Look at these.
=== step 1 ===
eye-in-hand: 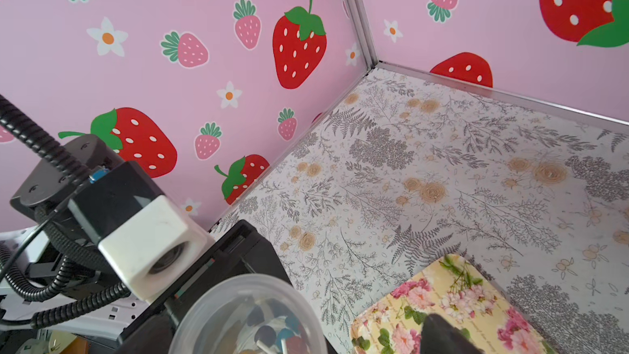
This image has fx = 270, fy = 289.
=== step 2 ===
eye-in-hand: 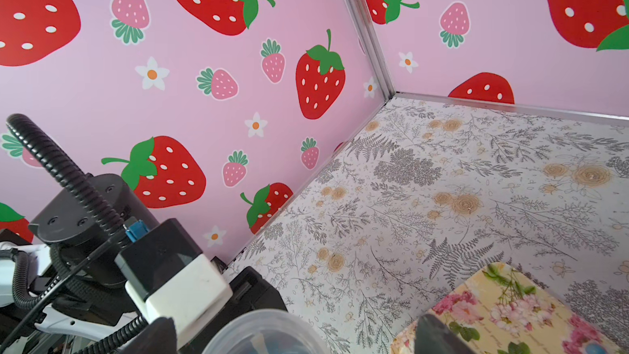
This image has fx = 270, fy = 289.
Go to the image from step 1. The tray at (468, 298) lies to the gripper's right.
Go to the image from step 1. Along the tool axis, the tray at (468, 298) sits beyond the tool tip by 22.4 centimetres.
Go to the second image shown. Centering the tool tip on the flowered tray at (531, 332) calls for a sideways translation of 30.0 centimetres right.
